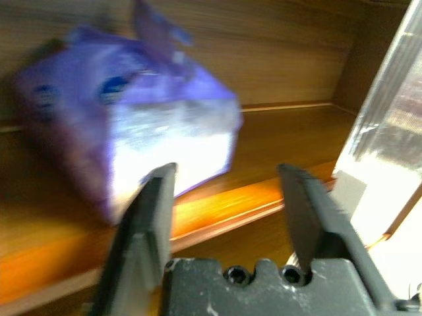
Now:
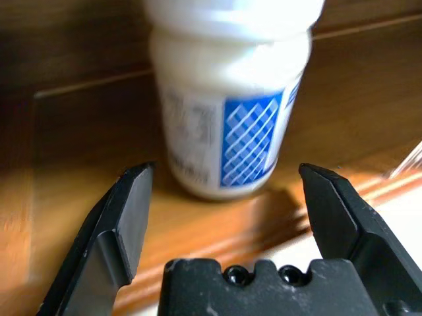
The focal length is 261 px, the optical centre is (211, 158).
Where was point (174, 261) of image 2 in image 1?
on the gripper
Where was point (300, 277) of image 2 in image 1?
on the gripper
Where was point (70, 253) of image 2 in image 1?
on the gripper
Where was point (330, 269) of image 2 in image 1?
on the gripper
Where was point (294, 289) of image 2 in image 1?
on the gripper
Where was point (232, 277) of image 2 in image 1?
on the gripper
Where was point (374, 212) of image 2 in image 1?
on the gripper
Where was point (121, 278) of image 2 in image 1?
on the gripper
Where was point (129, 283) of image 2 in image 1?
on the gripper
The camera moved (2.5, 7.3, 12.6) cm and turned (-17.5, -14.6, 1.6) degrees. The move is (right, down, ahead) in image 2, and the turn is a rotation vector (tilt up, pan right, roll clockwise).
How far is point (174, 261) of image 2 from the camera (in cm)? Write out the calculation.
Same point in image 1: it moves with the camera, so can't triangulate
Depth by eye ~ 6.3 cm
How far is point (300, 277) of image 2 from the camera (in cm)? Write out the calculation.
Same point in image 1: it moves with the camera, so can't triangulate
Depth by eye ~ 6.1 cm
